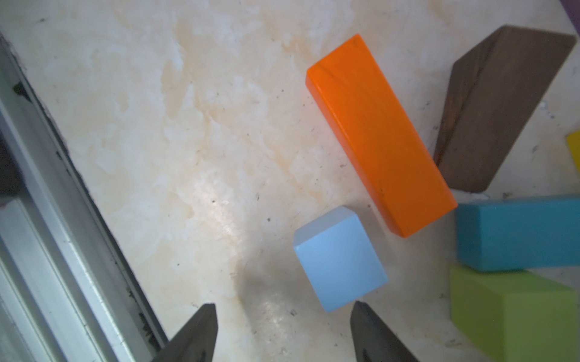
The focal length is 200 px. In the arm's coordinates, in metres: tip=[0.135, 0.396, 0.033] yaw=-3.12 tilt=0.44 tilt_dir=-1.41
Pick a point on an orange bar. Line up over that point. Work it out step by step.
Orange bar: at (379, 134)
Going straight down, the gripper lands at: (289, 288)
Offset right in the picture: about 0.042 m
Offset up in the picture: about 0.075 m
Picture right, in the arm's axes = (cos(yaw), sin(yaw)) = (cos(-3.12), sin(-3.12)) = (-1.000, -0.022)
Picture up, in the arm's axes = (-sin(yaw), cos(yaw)) = (0.022, -1.000)
Move = offset right * picture right + offset up * picture up = 0.042 * (-1.000, -0.022) + 0.075 * (0.022, -1.000) = (-0.040, -0.076) m
Target = tip + move = (0.135, 0.396) + (-0.040, -0.076) = (0.095, 0.320) m
Distance to move = sqrt((-0.040)^2 + (-0.076)^2) = 0.086 m
Already lined up (within 0.02 m)? 0.086 >= 0.02, so no
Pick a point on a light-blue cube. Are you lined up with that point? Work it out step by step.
Light-blue cube: at (340, 260)
Going straight down, the gripper lands at: (289, 288)
Offset right in the picture: about 0.024 m
Offset up in the picture: about 0.023 m
Picture right, in the arm's axes = (cos(yaw), sin(yaw)) = (cos(-3.12), sin(-3.12)) = (-1.000, -0.022)
Picture up, in the arm's axes = (-sin(yaw), cos(yaw)) = (0.022, -1.000)
Move = offset right * picture right + offset up * picture up = 0.024 * (-1.000, -0.022) + 0.023 * (0.022, -1.000) = (-0.023, -0.024) m
Target = tip + move = (0.135, 0.396) + (-0.023, -0.024) = (0.112, 0.372) m
Distance to move = sqrt((-0.023)^2 + (-0.024)^2) = 0.033 m
Lined up (within 0.02 m)? 0.033 >= 0.02, so no
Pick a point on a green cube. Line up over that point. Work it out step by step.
Green cube: at (515, 316)
Going straight down, the gripper lands at: (289, 288)
Offset right in the picture: about 0.094 m
Offset up in the picture: about 0.004 m
Picture right, in the arm's axes = (cos(yaw), sin(yaw)) = (cos(-3.12), sin(-3.12)) = (-1.000, -0.022)
Picture up, in the arm's axes = (-sin(yaw), cos(yaw)) = (0.022, -1.000)
Move = offset right * picture right + offset up * picture up = 0.094 * (-1.000, -0.022) + 0.004 * (0.022, -1.000) = (-0.094, -0.006) m
Target = tip + move = (0.135, 0.396) + (-0.094, -0.006) = (0.041, 0.390) m
Distance to move = sqrt((-0.094)^2 + (-0.006)^2) = 0.094 m
Already lined up (within 0.02 m)? 0.094 >= 0.02, so no
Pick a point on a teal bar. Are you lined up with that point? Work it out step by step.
Teal bar: at (518, 232)
Going straight down, the gripper lands at: (289, 288)
Offset right in the picture: about 0.109 m
Offset up in the picture: about 0.034 m
Picture right, in the arm's axes = (cos(yaw), sin(yaw)) = (cos(-3.12), sin(-3.12)) = (-1.000, -0.022)
Picture up, in the arm's axes = (-sin(yaw), cos(yaw)) = (0.022, -1.000)
Move = offset right * picture right + offset up * picture up = 0.109 * (-1.000, -0.022) + 0.034 * (0.022, -1.000) = (-0.108, -0.036) m
Target = tip + move = (0.135, 0.396) + (-0.108, -0.036) = (0.027, 0.360) m
Distance to move = sqrt((-0.108)^2 + (-0.036)^2) = 0.114 m
Lined up (within 0.02 m)? 0.114 >= 0.02, so no
